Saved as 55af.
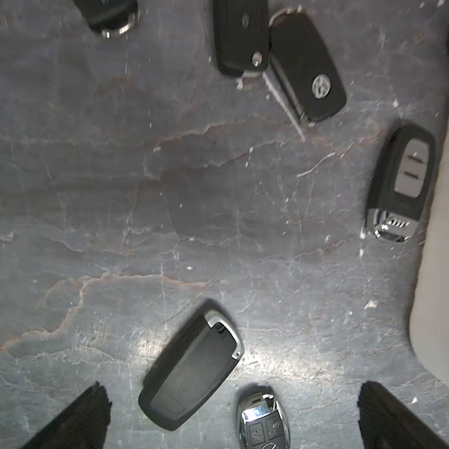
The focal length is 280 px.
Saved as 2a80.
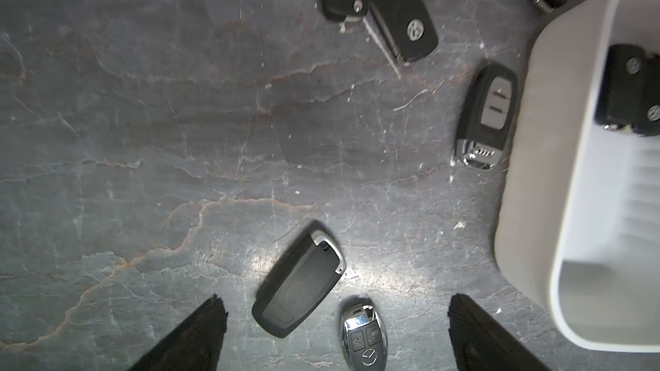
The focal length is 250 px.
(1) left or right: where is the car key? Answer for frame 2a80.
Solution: right
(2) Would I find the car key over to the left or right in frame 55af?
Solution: right
